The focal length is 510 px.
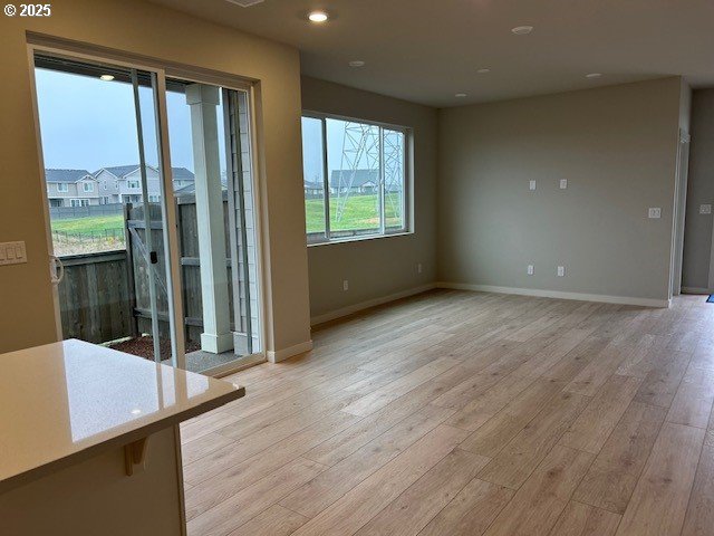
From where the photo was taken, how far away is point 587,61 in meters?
4.84

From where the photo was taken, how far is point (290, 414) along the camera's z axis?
10.6 ft

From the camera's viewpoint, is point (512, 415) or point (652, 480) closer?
point (652, 480)

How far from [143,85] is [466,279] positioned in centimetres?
531

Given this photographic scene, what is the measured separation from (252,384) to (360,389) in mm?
796

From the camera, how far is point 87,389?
136cm

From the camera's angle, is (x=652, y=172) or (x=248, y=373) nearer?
(x=248, y=373)

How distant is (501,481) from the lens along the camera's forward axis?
2424mm

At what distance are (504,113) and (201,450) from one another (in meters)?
5.80

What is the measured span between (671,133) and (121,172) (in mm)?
5613

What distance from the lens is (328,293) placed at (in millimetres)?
5770

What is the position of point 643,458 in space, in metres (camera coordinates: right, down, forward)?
(1.45, 0.97, 2.61)

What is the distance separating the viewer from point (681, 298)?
6438 millimetres

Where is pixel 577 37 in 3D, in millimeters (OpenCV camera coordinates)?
(1741, -1820, 4055)

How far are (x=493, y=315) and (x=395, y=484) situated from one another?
3.69m

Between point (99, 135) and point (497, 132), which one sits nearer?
point (99, 135)

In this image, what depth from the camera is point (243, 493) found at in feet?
7.77

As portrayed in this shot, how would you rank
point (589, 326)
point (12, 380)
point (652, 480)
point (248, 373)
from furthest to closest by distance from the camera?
point (589, 326)
point (248, 373)
point (652, 480)
point (12, 380)

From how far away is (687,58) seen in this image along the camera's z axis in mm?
4812

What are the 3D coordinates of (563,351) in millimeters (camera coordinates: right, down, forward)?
(1782, 715, 4418)

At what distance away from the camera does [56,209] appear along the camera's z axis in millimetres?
2871

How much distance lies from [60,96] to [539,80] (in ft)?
15.5

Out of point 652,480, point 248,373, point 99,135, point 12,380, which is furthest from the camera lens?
point 248,373
